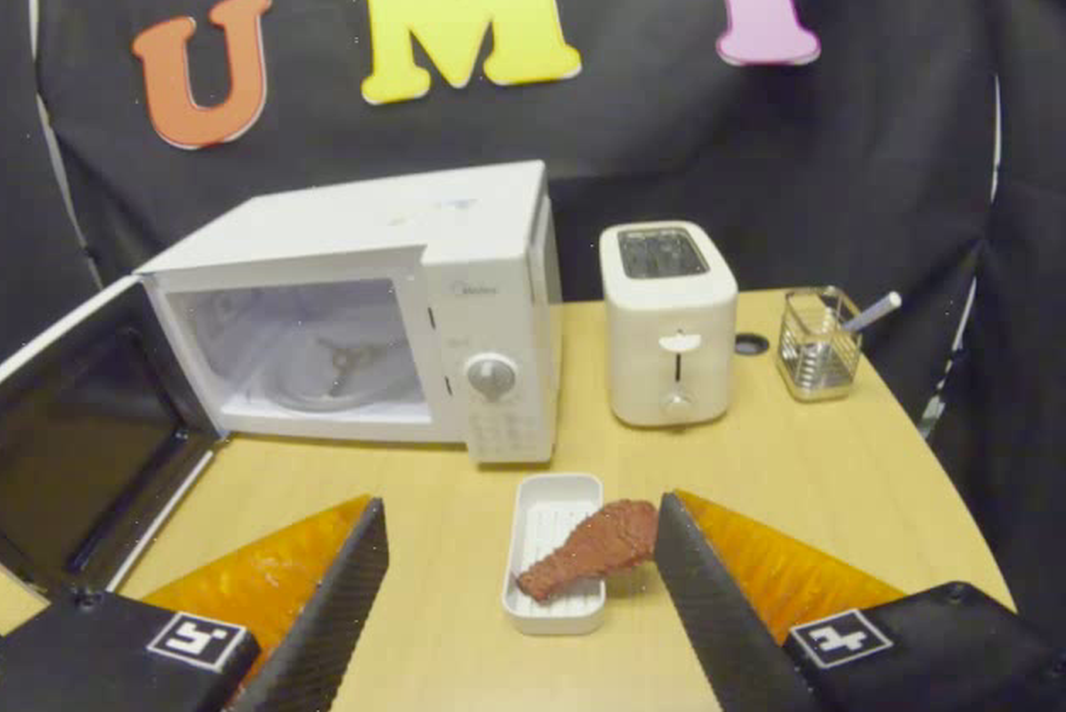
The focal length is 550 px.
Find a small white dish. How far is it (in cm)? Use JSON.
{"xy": [550, 519], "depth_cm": 42.2}
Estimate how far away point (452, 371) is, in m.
0.445
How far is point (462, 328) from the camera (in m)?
0.425
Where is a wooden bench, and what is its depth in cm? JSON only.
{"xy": [496, 689], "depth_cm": 28.1}
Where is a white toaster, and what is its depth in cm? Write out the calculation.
Pixel: (669, 323)
Edges: (608, 328), (736, 320)
Size in pixels = √((736 − 608)² + (328 − 320)²) = 128 px
Real size ≈ 11.9 cm
Depth = focal length × real size ÷ size in pixels = 550 × 11.9 ÷ 128 = 51.1 cm
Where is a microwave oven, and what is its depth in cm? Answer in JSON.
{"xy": [360, 323], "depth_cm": 67.9}
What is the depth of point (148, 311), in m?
0.487
